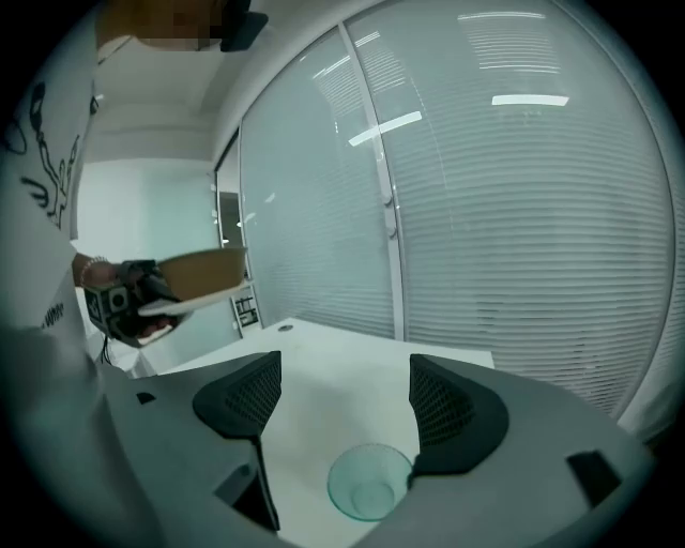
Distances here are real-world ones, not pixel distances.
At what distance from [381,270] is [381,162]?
354mm

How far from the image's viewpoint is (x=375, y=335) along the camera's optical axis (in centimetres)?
60.4

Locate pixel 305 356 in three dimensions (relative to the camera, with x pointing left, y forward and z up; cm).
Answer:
(11.3, 44.3, -25.2)

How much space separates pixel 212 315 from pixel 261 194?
5.340ft

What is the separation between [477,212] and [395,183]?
25.4 centimetres

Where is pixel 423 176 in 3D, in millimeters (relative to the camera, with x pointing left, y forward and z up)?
(-232, 403, 281)

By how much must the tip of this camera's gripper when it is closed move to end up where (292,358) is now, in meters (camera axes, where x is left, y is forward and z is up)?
(0.146, 0.335, -0.205)

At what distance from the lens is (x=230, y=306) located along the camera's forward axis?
5.921ft

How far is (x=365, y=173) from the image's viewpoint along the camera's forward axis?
0.51m

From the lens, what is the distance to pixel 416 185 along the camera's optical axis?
42.1cm

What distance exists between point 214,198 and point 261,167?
1.35m

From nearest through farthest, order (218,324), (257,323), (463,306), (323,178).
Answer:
(463,306)
(323,178)
(218,324)
(257,323)

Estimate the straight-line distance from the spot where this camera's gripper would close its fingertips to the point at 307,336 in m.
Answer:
0.51

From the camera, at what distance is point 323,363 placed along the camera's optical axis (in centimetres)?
40.7

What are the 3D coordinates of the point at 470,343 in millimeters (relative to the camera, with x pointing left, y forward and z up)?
(-385, 394, -215)

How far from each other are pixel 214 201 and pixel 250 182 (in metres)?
1.19

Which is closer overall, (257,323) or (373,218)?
(373,218)

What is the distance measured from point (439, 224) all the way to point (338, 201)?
0.37 meters

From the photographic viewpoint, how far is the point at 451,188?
367mm

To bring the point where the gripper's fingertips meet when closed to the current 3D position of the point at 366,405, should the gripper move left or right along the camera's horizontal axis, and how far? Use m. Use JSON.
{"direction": "right", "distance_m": 0.051}

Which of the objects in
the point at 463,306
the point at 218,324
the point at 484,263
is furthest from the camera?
the point at 218,324

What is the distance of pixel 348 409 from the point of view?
0.25 meters

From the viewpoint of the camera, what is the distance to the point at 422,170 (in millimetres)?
401

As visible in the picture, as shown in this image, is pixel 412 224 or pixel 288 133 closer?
pixel 412 224

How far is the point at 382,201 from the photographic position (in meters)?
0.47

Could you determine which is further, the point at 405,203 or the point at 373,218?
the point at 373,218

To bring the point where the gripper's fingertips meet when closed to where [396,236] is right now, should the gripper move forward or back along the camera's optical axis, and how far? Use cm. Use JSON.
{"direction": "forward", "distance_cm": 36.0}
